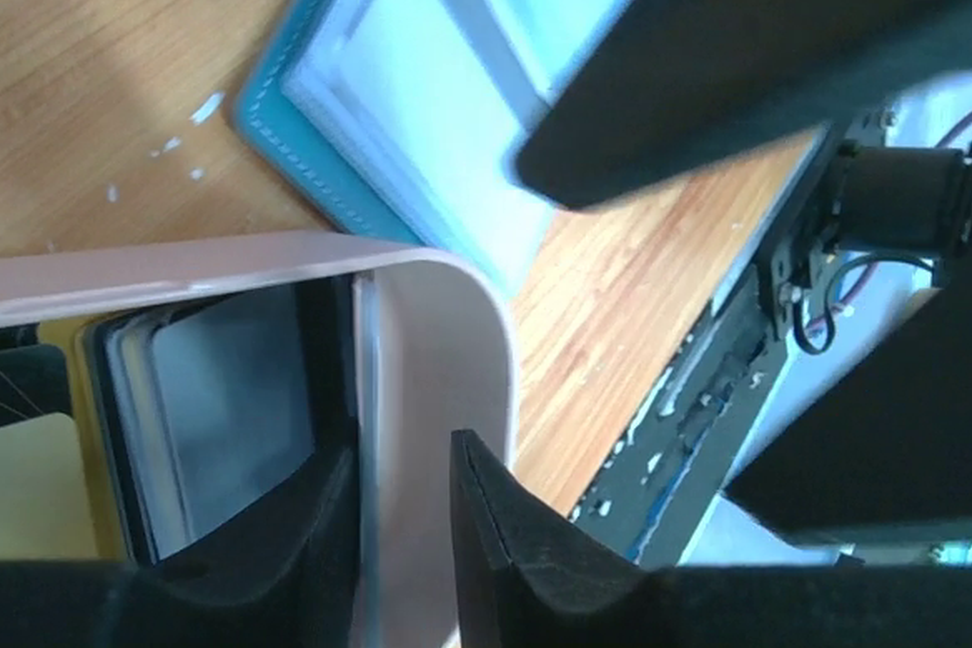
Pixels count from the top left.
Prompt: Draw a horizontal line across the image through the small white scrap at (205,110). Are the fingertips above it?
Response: no

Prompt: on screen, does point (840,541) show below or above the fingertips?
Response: below

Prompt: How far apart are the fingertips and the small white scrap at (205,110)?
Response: 7.7 centimeters

